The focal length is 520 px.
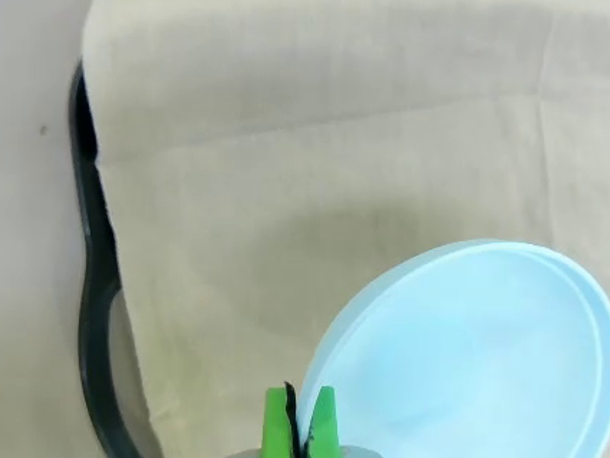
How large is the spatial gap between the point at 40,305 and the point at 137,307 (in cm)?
5.0

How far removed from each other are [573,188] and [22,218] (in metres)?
0.260

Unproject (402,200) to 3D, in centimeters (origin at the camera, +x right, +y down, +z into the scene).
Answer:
(4.2, -1.3, 22.4)

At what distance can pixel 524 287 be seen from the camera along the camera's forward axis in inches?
6.24

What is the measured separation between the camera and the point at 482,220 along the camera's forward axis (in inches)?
9.13

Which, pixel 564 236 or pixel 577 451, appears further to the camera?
pixel 564 236

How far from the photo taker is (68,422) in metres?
0.214

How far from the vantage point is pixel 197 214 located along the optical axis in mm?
204

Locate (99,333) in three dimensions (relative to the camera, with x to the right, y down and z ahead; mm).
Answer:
(-78, 38, 185)

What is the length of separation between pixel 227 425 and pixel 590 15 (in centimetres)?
26.7

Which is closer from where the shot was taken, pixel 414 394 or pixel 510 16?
pixel 414 394

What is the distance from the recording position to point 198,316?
0.682 ft

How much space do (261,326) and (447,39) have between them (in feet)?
0.487

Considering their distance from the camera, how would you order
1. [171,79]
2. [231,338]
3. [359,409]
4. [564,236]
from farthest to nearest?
[564,236] > [231,338] > [171,79] > [359,409]

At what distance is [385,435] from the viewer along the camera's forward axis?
0.533ft

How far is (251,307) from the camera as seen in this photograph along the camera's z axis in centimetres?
21.4

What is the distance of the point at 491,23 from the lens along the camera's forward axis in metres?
0.217

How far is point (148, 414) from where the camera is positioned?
0.218 meters

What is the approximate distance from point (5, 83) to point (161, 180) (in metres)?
0.088

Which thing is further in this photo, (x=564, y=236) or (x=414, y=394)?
(x=564, y=236)

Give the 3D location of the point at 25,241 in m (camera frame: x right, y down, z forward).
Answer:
(-0.121, 0.003, 0.204)

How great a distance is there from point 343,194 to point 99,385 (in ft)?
0.411

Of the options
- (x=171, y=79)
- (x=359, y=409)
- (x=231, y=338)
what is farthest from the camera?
(x=231, y=338)
